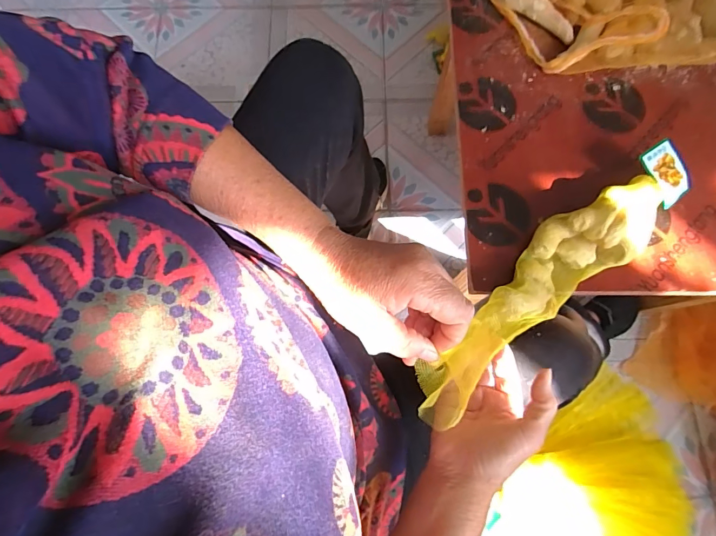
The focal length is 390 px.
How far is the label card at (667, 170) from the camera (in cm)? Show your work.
Endpoints: (652, 147), (678, 201)
Real span ≈ 6.0 cm
Span in the image = sqrt((678 - 652)^2 + (201 - 147)^2) = 60 px
Distance = focal length * real span / span in the image = 390 * 6.0 / 60 = 39.0 cm
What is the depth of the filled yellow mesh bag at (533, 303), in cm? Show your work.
Endpoints: (419, 412), (662, 187)
Real span ≈ 30.4 cm
Span in the image = sqrt((662 - 419)^2 + (412 - 187)^2) = 331 px
Distance = focal length * real span / span in the image = 390 * 30.4 / 331 = 35.8 cm
